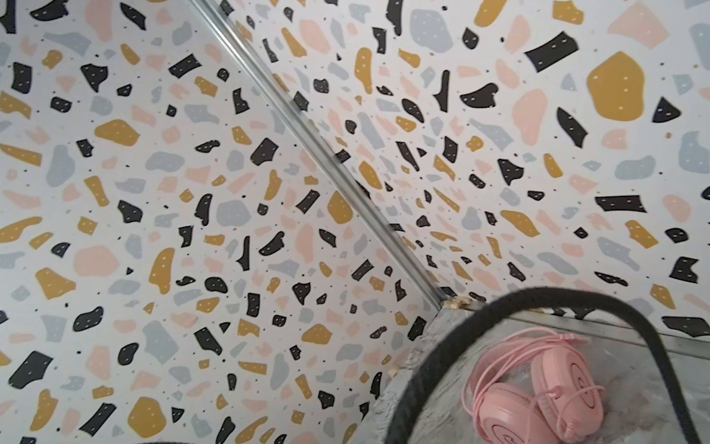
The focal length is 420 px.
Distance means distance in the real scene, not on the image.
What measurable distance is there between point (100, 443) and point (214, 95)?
595 mm

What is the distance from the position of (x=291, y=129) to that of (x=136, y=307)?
1.363 feet

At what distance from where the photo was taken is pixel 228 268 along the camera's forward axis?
81.8cm

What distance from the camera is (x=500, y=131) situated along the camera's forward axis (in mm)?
518

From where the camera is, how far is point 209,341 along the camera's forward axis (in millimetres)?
798

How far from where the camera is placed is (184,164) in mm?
798

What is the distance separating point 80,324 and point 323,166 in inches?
19.49

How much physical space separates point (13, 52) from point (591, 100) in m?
0.842

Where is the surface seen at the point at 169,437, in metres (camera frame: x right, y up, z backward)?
(-0.325, -0.359, -0.761)

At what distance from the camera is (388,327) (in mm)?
938

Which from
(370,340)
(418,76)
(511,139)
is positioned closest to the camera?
(511,139)

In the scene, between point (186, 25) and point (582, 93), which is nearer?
point (582, 93)

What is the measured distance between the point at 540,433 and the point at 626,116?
0.340 metres

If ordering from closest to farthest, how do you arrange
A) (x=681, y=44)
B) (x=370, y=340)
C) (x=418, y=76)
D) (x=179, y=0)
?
(x=681, y=44) → (x=418, y=76) → (x=179, y=0) → (x=370, y=340)

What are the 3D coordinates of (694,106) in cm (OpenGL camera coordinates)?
(29.4, 9.4, -33.9)

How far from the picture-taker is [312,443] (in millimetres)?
854

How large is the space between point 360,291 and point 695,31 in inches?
28.26

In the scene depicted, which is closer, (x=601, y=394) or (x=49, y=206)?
(x=601, y=394)

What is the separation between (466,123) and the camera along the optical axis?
1.812ft

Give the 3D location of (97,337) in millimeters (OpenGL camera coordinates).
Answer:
(-426, -182, -734)

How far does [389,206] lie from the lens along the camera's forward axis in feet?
2.838

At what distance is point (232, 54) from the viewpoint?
824mm
